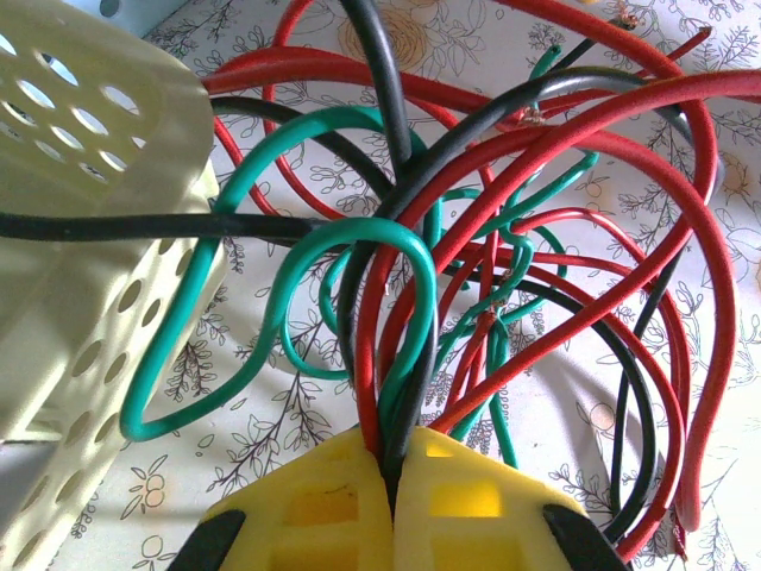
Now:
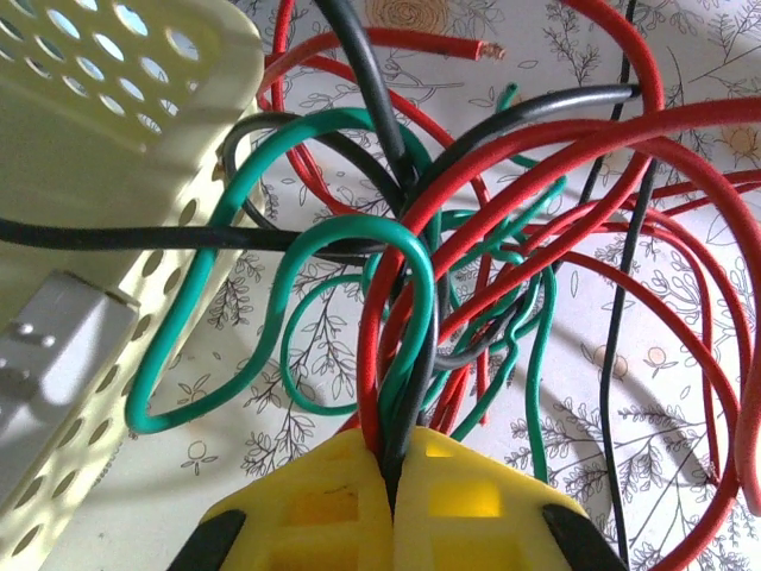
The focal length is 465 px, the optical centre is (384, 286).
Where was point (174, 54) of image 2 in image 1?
[113, 109]
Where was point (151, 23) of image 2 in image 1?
[82, 75]
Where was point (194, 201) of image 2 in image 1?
[139, 282]
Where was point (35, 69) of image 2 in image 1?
out of view
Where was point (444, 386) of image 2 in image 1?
hidden
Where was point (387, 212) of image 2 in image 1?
hidden
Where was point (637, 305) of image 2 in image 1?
hidden
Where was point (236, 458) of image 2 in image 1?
hidden
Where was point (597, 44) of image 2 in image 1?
hidden
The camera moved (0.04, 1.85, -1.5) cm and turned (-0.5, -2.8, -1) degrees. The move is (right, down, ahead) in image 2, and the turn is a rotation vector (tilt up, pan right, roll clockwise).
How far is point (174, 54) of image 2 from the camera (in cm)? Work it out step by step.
In image 1: (113, 109)
Lens distortion: small
Corrected for the turn = (113, 109) rotated by (0.5, 2.8, 1) degrees = (145, 105)
Parallax in y = 105 - 54 = 51 px
Pixels from centre = 105 - 286 = -181 px
Depth = (focal length * move down - pixels from centre * move ahead) / parallax = (465 * 1.85 - (-181) * (-1.5)) / 51 = (860.25 - 271.5) / 51 = 588.75 / 51 = 11.5 cm
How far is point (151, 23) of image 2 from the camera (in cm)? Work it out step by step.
In image 1: (82, 75)
Lens distortion: small
Corrected for the turn = (82, 75) rotated by (0.5, 2.8, 1) degrees = (116, 71)
Parallax in y = 71 - 23 = 48 px
Pixels from centre = 71 - 286 = -215 px
Depth = (focal length * move down - pixels from centre * move ahead) / parallax = (465 * 1.85 - (-215) * (-1.5)) / 48 = (860.25 - 322.5) / 48 = 537.75 / 48 = 11.2 cm
